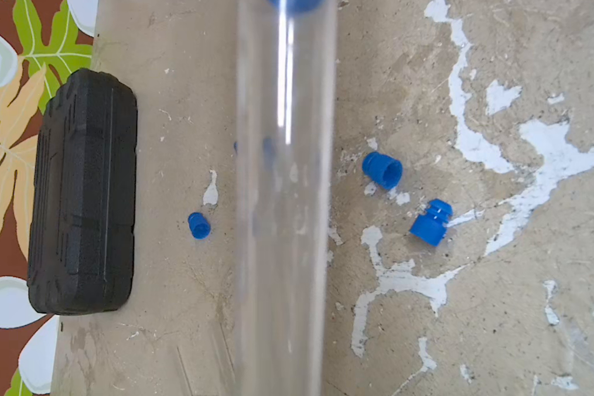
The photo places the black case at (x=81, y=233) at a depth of 38.7 cm.
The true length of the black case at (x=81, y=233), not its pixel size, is 24.2 cm.
